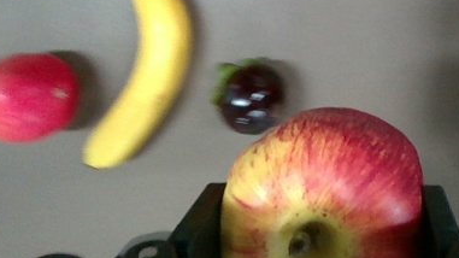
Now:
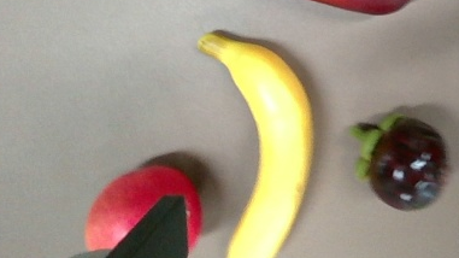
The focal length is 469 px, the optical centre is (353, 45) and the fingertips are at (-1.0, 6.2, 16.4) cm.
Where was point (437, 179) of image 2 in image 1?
[270, 111]
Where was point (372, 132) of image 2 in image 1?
[231, 67]
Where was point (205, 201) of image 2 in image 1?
[83, 98]
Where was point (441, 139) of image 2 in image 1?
[283, 83]
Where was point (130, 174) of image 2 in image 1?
[25, 54]
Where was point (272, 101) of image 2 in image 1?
[158, 23]
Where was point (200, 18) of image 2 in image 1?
out of view
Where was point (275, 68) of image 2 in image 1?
out of view
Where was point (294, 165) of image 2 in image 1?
[160, 76]
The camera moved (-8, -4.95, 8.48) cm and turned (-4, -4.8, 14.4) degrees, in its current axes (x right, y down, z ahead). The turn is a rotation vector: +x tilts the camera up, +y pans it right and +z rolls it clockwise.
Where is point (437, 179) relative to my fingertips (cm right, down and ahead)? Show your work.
Same point in image 1: (270, 111)
Lens distortion: small
Corrected for the turn = (270, 111) rotated by (4, 4.8, -14.4) degrees = (325, 91)
Shift in x = 325 − 437 = -112 px
Pixels from centre = 325 − 353 = -28 px
Depth = (focal length × move right − pixels from centre × move ahead) ÷ shift = (469 × (-8) − (-28) × 8.48) ÷ (-112) = (-3752 − (-237.44)) ÷ (-112) = -3514.56 ÷ (-112) = 31.4 cm
Right of the camera = (x − centre x) × depth ÷ focal length = (437 − 353) × 31.4 ÷ 469 = 5.6 cm
Down from the camera = (y − centre y) × depth ÷ focal length = (179 − 45) × 31.4 ÷ 469 = 9.0 cm
From the fingertips = (right, down, depth) − fingertips = (5.6, 9.0, 31.4) − (-1.0, 6.2, 16.4) = (6.6, 2.8, 15.0) cm
If I closed now, would that point be between the fingertips? no
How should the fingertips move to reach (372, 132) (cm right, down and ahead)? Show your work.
Same point in image 1: (231, 67)
Lens distortion: small
Corrected for the turn = (231, 67) rotated by (4, 4.8, -14.4) degrees = (277, 59)
Shift in x = 277 − 372 = -95 px
Pixels from centre = 277 − 353 = -76 px
Depth = (focal length × move right − pixels from centre × move ahead) ÷ shift = (469 × (-8) − (-76) × 8.48) ÷ (-95) = (-3752 − (-644.48)) ÷ (-95) = -3107.52 ÷ (-95) = 32.7 cm
Right of the camera = (x − centre x) × depth ÷ focal length = (372 − 353) × 32.7 ÷ 469 = 1.3 cm
Down from the camera = (y − centre y) × depth ÷ focal length = (132 − 45) × 32.7 ÷ 469 = 6.1 cm
From the fingertips = (right, down, depth) − fingertips = (1.3, 6.1, 32.7) − (-1.0, 6.2, 16.4) = (2.3, -0.1, 16.3) cm
If I closed now, would that point be between the fingertips? no
